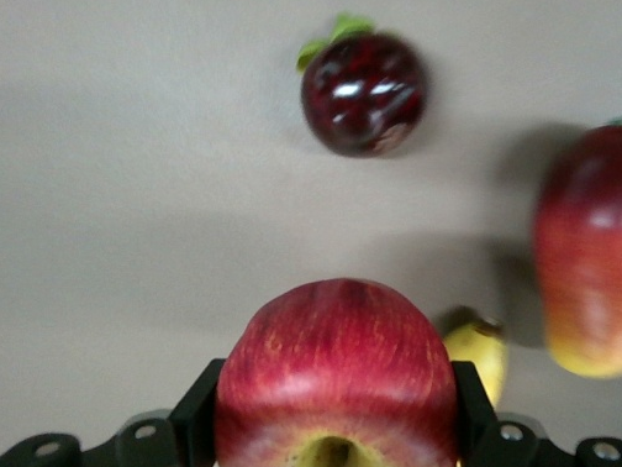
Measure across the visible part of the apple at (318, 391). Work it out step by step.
Actual span ≈ 6.4 cm
Endpoints: (217, 391), (456, 391)
Apparent span = 456 − 217 = 239 px
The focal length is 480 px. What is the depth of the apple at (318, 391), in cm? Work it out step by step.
Depth = focal length × actual span ÷ apparent span = 480 × 6.4 ÷ 239 = 12.9 cm
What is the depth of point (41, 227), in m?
0.288
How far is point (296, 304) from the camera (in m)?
0.141
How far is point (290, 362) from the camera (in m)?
0.123
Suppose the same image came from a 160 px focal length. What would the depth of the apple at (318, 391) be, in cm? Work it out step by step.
Depth = focal length × actual span ÷ apparent span = 160 × 6.4 ÷ 239 = 4.3 cm
